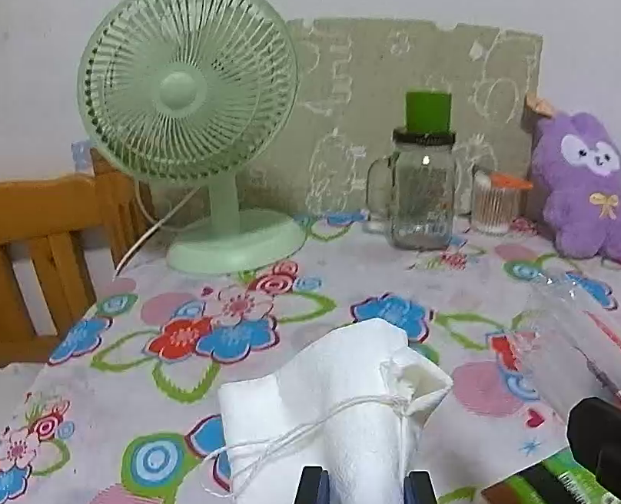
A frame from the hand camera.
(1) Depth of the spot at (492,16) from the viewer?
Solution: It's about 56.2 centimeters away.
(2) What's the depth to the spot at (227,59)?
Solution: Estimated at 40.3 centimeters.
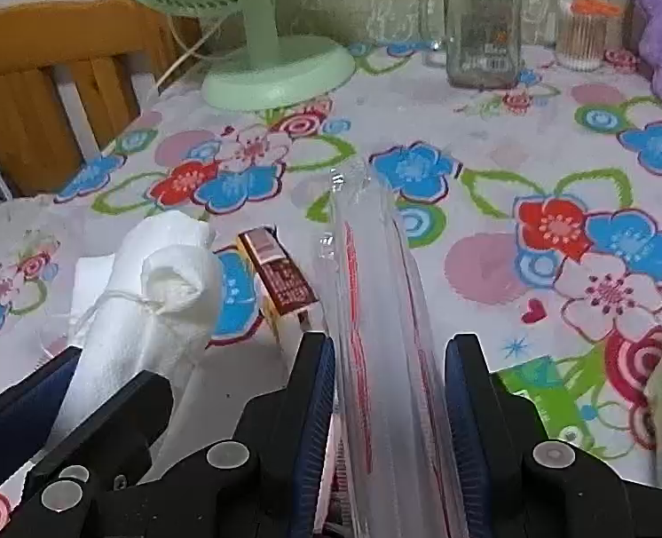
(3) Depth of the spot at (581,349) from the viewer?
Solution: It's about 26.5 centimeters away.
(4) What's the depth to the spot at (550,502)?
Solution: Estimated at 7.2 centimeters.
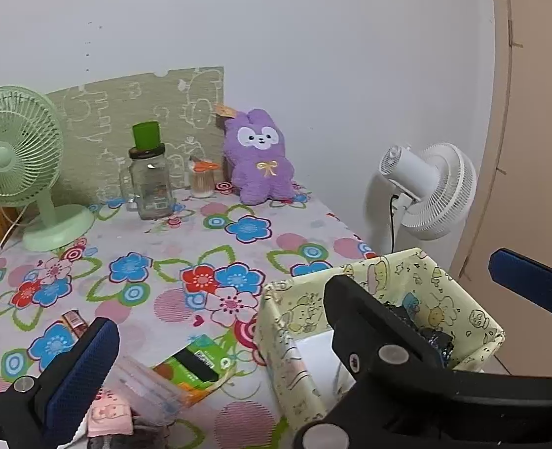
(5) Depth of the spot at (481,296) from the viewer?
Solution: It's about 111.2 centimeters away.
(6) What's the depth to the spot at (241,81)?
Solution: Estimated at 64.0 centimeters.
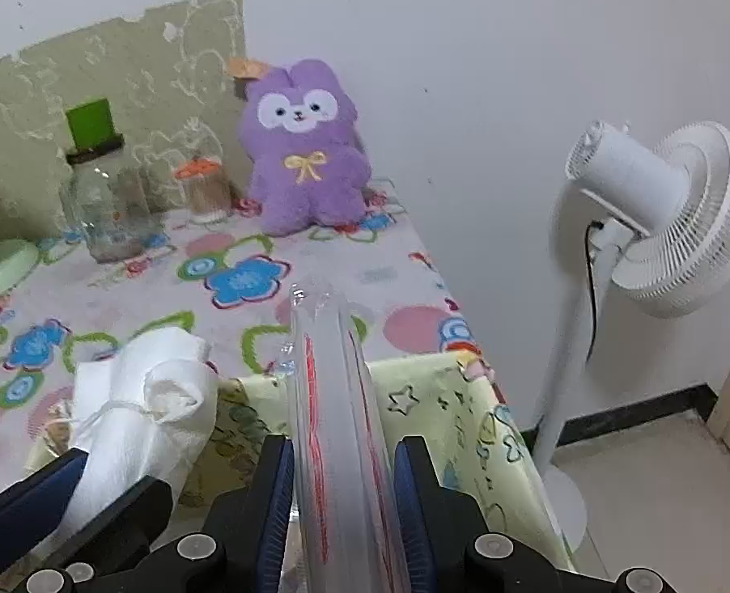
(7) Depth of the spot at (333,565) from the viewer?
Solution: It's about 9.3 centimeters away.
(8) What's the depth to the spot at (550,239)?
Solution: Estimated at 78.3 centimeters.
